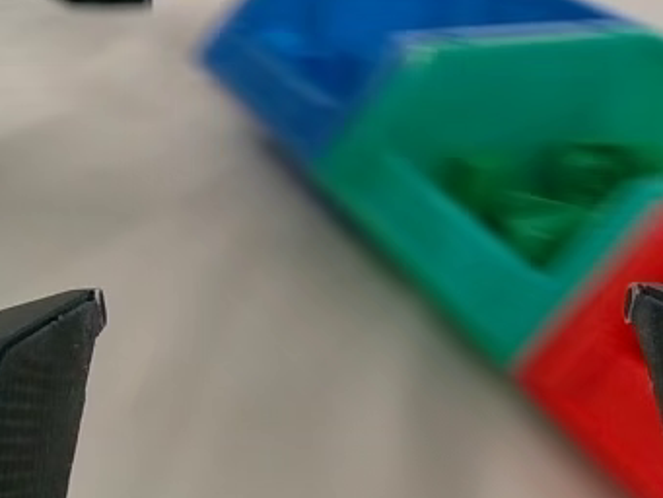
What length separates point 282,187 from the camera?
13.85 inches

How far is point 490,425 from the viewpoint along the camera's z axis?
0.243 meters

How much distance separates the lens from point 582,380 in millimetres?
212

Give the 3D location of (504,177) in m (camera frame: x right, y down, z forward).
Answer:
(0.074, -0.030, 0.329)

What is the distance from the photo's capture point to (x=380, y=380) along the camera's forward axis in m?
0.255

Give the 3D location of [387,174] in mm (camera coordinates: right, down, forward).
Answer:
(20, -27, 275)

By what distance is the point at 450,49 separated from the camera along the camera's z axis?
29.2 cm

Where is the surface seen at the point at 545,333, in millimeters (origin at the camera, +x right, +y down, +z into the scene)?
(62, 24, 221)

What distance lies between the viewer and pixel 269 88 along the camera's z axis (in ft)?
1.104

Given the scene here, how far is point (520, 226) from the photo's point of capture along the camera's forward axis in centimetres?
27.1

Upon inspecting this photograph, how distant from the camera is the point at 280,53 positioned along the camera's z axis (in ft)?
1.263

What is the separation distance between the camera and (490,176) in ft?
1.033
